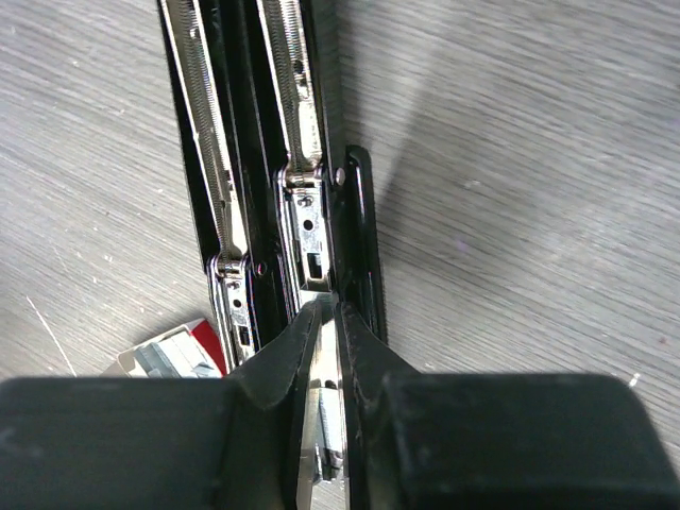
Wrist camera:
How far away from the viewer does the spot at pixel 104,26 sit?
That's 17.0 cm.
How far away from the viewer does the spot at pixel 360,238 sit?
That's 15.4 cm.
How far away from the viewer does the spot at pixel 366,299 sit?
That's 16.0 cm.
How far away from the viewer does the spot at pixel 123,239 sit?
That's 21.8 cm.
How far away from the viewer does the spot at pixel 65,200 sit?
That's 22.2 cm.
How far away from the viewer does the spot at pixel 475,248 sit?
That's 15.3 cm.
